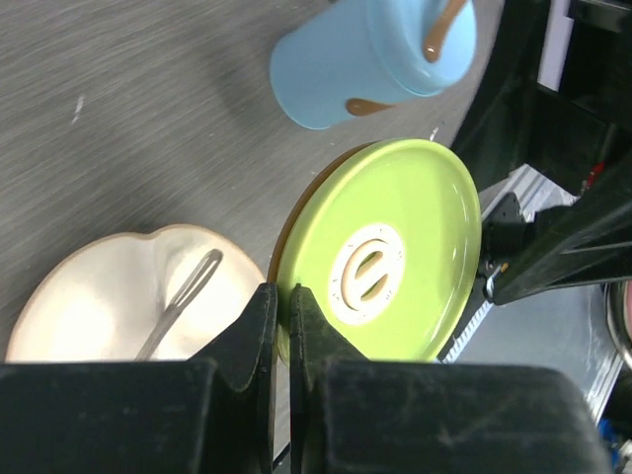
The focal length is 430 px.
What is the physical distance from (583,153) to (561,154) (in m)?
0.013

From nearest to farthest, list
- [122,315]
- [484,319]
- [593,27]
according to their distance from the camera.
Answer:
1. [593,27]
2. [122,315]
3. [484,319]

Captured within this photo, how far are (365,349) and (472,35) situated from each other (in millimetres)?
306

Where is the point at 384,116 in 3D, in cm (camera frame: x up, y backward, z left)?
(15.1, -54.2, -8.5)

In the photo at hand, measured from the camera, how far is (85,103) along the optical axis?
1.071 ft

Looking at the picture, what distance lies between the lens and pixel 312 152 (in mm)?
469

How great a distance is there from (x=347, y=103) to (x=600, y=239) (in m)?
0.256

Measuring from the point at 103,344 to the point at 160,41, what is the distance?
10.18 inches

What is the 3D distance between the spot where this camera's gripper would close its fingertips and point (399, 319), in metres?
0.068

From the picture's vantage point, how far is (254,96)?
0.423 metres

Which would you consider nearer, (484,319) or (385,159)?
(385,159)

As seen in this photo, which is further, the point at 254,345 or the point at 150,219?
the point at 150,219

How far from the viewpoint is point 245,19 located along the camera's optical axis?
1.371 feet

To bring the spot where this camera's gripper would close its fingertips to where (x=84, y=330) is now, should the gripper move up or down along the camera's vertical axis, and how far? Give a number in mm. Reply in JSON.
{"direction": "down", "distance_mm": 49}

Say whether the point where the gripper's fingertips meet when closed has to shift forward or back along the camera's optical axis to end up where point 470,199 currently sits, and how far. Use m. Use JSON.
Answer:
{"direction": "forward", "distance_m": 0.046}

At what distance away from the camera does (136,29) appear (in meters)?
0.352

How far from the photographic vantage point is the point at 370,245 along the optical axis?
0.546 feet

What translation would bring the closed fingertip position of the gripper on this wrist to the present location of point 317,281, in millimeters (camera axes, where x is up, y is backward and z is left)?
(3, -5, -13)

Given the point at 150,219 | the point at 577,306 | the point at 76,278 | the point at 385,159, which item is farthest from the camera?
the point at 577,306

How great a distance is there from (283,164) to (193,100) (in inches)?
4.38

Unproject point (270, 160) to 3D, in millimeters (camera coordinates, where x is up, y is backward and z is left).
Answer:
(78, -434, 48)

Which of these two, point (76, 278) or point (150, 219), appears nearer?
point (76, 278)

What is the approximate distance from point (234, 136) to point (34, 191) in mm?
180

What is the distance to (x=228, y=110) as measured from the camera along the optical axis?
0.405m

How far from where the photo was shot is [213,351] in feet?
0.277

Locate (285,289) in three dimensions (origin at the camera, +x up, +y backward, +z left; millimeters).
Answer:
(-17, -136, 10)

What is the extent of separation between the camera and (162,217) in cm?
36.4
